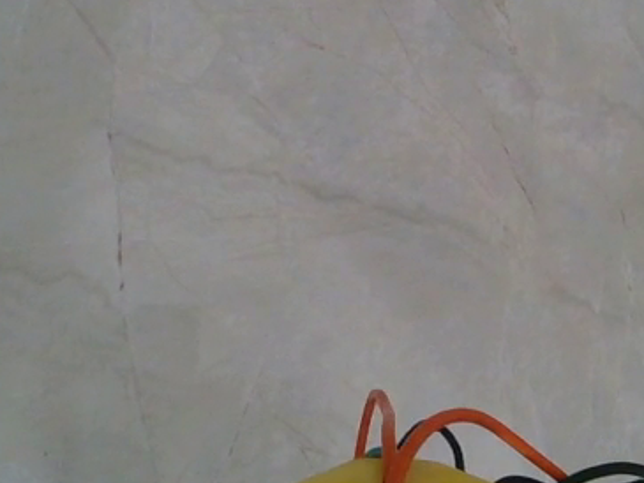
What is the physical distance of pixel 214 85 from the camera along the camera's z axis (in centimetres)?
22.8

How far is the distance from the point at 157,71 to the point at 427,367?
130 mm

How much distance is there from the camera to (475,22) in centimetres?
25.4

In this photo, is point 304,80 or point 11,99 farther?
point 304,80

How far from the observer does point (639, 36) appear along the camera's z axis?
0.27m

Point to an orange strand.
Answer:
(401, 471)

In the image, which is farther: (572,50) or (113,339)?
(572,50)

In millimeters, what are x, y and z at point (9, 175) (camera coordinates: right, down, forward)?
(-90, -19, 210)

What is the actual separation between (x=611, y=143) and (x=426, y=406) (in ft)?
0.41

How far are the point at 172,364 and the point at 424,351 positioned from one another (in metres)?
0.08

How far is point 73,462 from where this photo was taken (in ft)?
0.67

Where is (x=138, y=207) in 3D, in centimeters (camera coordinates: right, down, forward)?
(-5.5, -1.1, 21.7)

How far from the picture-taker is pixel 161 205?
219 millimetres

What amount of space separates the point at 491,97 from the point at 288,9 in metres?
0.08

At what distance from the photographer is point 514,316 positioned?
0.792ft

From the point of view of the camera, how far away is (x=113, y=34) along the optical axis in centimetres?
22.3

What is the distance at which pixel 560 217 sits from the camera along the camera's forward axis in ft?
0.82

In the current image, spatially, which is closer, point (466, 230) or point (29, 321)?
point (29, 321)
